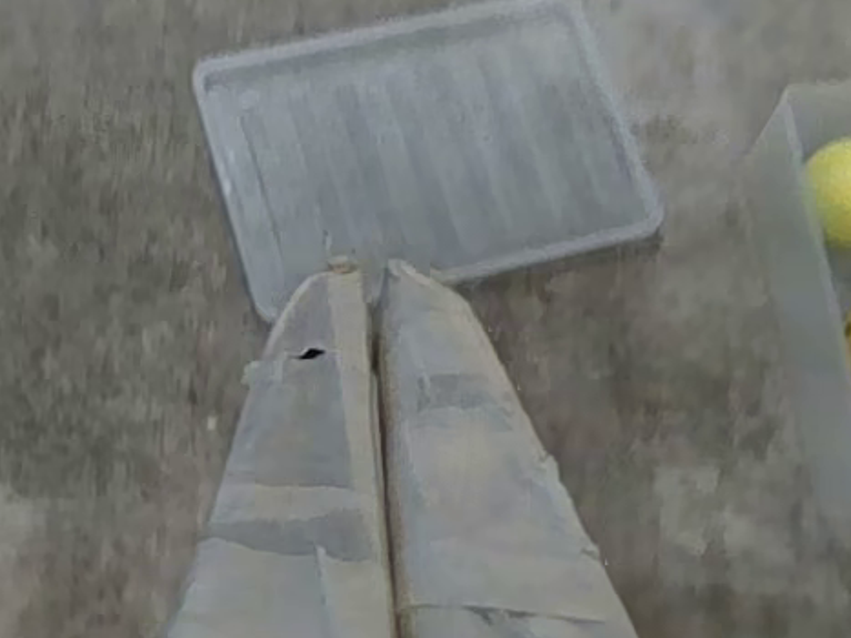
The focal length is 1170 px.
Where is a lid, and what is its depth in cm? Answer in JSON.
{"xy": [427, 137], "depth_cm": 77.1}
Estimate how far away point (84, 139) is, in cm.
75.8
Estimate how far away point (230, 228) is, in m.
0.747
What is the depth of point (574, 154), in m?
0.772
